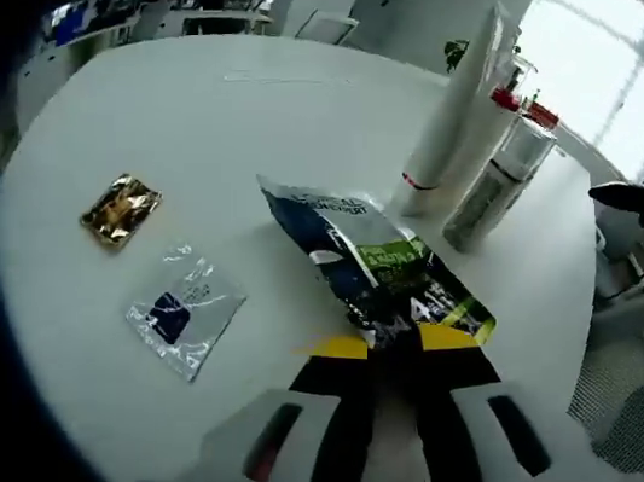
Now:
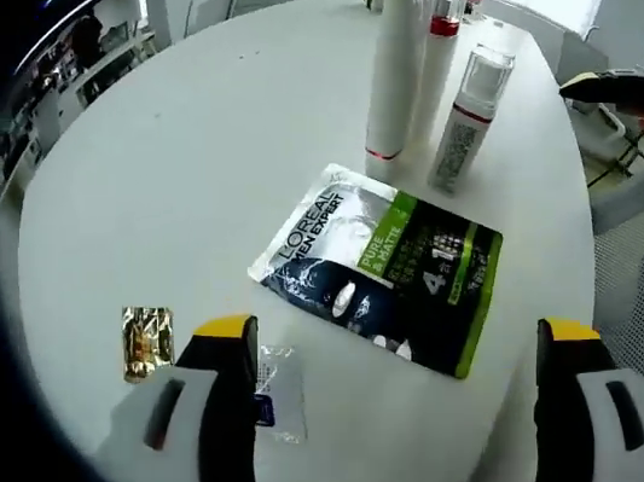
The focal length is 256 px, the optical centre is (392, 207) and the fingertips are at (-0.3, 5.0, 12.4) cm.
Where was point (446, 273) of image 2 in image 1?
[433, 313]
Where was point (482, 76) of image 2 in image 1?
[522, 141]
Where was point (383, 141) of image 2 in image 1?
[420, 170]
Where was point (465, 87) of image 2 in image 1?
[505, 147]
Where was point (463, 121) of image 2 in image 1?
[494, 174]
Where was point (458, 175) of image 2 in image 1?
[473, 232]
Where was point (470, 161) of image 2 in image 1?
[489, 223]
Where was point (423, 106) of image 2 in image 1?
[465, 161]
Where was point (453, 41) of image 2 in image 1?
[509, 116]
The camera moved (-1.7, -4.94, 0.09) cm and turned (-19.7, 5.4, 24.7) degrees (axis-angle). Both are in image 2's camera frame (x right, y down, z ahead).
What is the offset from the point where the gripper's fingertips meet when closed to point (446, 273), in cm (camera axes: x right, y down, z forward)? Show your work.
Same point in image 1: (433, 313)
Lens distortion: small
Corrected for the turn = (433, 313) rotated by (19.7, -5.4, -24.7) degrees = (427, 202)
Shift in y = 202 - 273 = -71 px
Pixels from centre = 202 - 207 = -5 px
Depth = (focal length × move down - pixels from centre × move ahead) / shift = (256 × (-4.94) - (-5) × 0.09) / (-71) = (-1264.64 - (-0.45)) / (-71) = -1264.19 / (-71) = 17.8 cm
Right of the camera ≈ 3.9 cm
Down from the camera ≈ 4.7 cm
From the fingertips = (right, down, depth) - fingertips = (3.9, 4.7, 17.8) - (-0.3, 5.0, 12.4) = (4.2, -0.3, 5.4) cm
Between the fingers? no
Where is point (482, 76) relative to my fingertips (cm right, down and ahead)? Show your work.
Same point in image 1: (522, 141)
Lens distortion: significant, but it mostly cancels in the depth
Corrected for the turn = (522, 141) rotated by (19.7, -5.4, -24.7) degrees = (451, -14)
Shift in y = -14 - 76 = -90 px
Pixels from centre = -14 - 207 = -221 px
Depth = (focal length × move down - pixels from centre × move ahead) / shift = (256 × (-4.94) - (-221) × 0.09) / (-90) = (-1264.64 - (-19.89)) / (-90) = -1244.75 / (-90) = 13.8 cm
Right of the camera ≈ 5.7 cm
Down from the camera ≈ -8.2 cm
From the fingertips = (right, down, depth) - fingertips = (5.7, -8.2, 13.8) - (-0.3, 5.0, 12.4) = (6.0, -13.2, 1.4) cm
Between the fingers? no
